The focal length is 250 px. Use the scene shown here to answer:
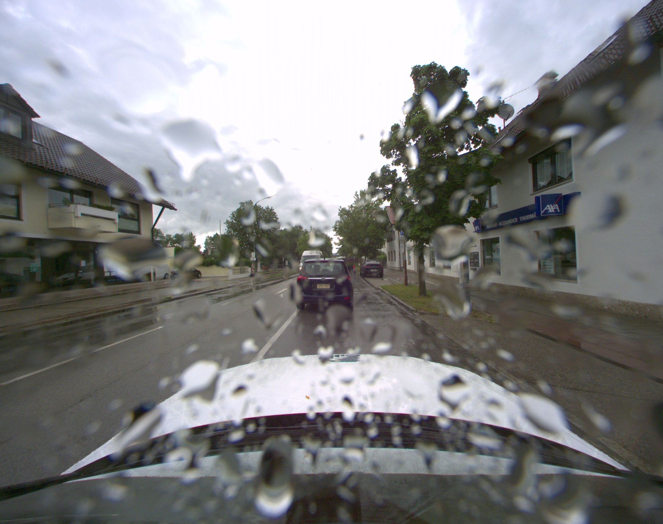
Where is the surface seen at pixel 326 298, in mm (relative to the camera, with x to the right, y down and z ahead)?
(-151, 1033, 7252)

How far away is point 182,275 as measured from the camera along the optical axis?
2717 cm

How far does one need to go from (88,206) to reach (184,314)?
1081cm

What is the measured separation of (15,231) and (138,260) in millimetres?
7660

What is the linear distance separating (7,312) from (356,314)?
12.9 m

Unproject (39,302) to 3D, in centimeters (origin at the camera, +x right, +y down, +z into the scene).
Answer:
(-1242, 170, 1098)

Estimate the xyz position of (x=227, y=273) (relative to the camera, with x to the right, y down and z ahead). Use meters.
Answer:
(-12.87, 1.39, 31.37)

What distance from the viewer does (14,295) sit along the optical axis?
1133cm

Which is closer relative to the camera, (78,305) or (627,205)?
(627,205)

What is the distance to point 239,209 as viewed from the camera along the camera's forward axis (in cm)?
3680

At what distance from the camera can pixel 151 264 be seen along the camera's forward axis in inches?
753

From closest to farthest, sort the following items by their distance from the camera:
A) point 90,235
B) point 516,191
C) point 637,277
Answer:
point 637,277 < point 516,191 < point 90,235

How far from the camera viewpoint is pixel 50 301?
37.3 feet

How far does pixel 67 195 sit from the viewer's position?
46.1 ft

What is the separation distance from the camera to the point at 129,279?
17.2 metres

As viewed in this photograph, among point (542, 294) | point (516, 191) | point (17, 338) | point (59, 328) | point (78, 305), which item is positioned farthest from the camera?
point (78, 305)

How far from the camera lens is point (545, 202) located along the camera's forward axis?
23.4ft

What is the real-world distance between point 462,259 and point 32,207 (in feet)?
71.8

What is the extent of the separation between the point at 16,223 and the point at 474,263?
70.6 feet

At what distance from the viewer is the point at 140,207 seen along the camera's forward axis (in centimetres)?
1837

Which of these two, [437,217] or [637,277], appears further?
[437,217]

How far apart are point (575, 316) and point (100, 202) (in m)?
22.4

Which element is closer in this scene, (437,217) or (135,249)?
(437,217)
